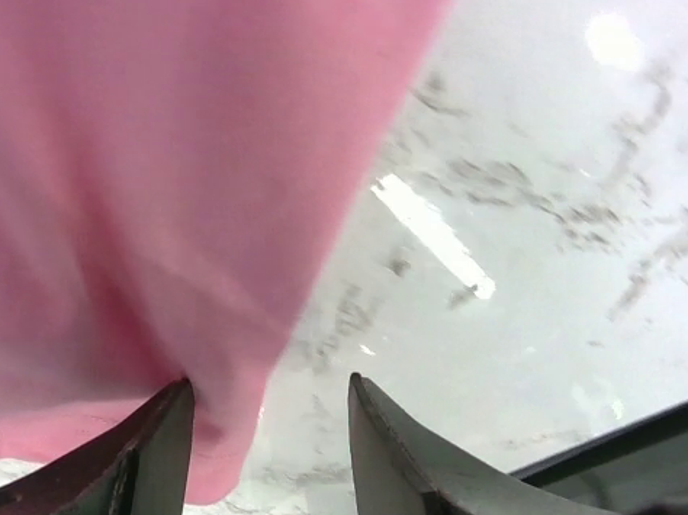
What's the camera depth reading for the pink cloth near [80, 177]?
10.6 cm
distance left right from fingers to the pink cloth?
left: 3.4 cm
